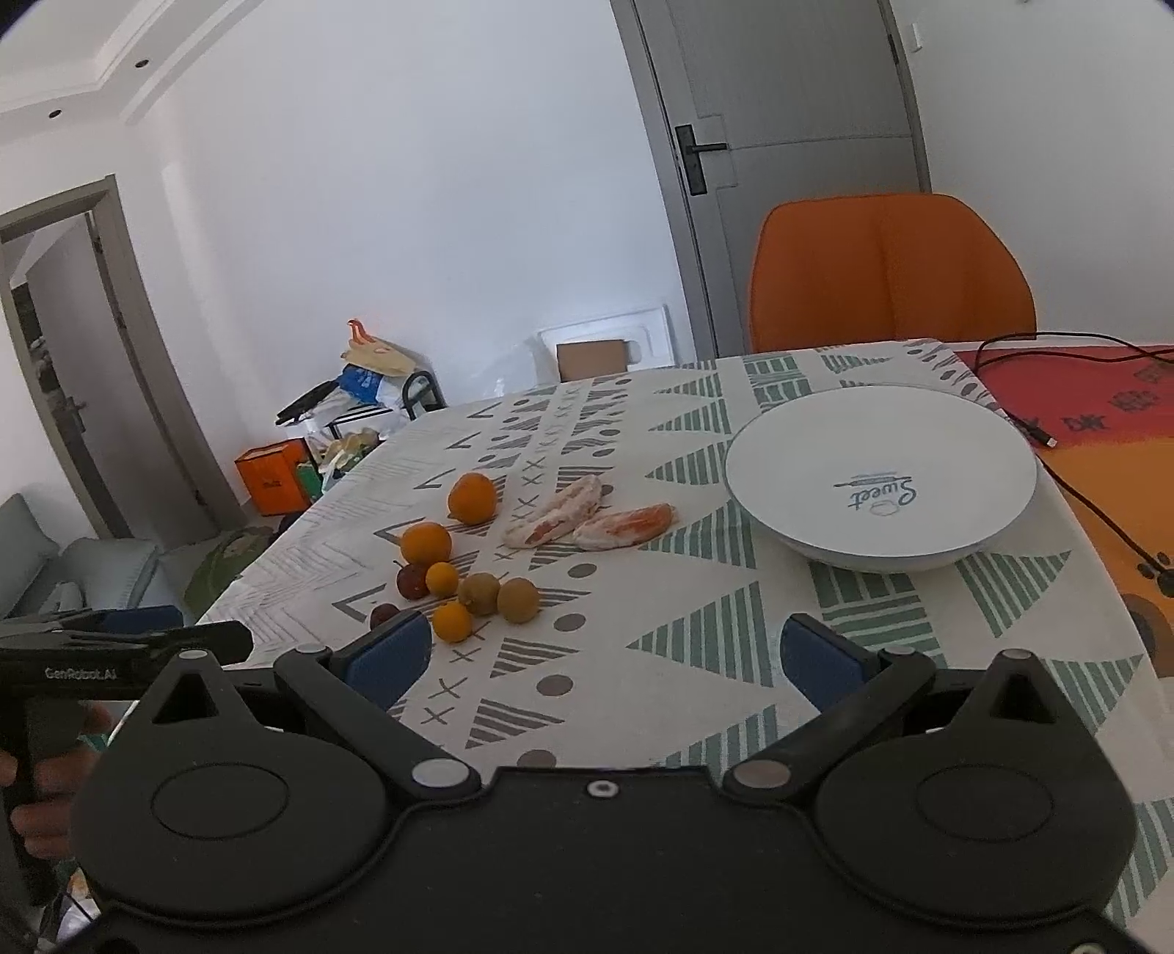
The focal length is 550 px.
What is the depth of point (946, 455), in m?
0.330
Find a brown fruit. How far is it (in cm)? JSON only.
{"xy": [413, 577], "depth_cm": 36.7}
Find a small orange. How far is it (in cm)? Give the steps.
Pixel: (475, 494)
Edges: (472, 472), (472, 525)
Span in pixels = 525 - 472 = 53 px
Real span ≈ 4.3 cm
Distance from the camera = focal length · real span / span in pixels = 550 · 4.3 / 53 = 44.6 cm
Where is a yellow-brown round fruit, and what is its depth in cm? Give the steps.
Pixel: (519, 597)
Edges: (518, 577), (518, 623)
Span in pixels = 623 - 577 = 46 px
Real span ≈ 2.8 cm
Distance from the camera = focal length · real span / span in pixels = 550 · 2.8 / 46 = 33.5 cm
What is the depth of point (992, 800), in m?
0.042
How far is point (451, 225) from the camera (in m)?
1.755
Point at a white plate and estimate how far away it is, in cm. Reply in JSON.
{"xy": [882, 478], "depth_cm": 34.4}
